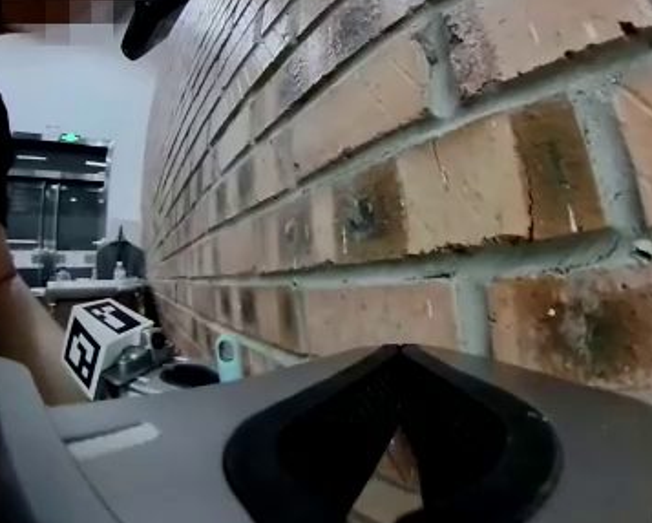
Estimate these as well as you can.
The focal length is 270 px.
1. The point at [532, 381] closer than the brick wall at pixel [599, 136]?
no
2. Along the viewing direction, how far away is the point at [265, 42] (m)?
Close to 0.230 metres.
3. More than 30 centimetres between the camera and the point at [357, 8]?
no
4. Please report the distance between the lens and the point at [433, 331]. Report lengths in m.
It's about 0.108 metres away.
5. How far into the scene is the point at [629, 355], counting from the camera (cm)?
Somewhere near 5.0 centimetres.
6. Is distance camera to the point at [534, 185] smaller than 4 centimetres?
no
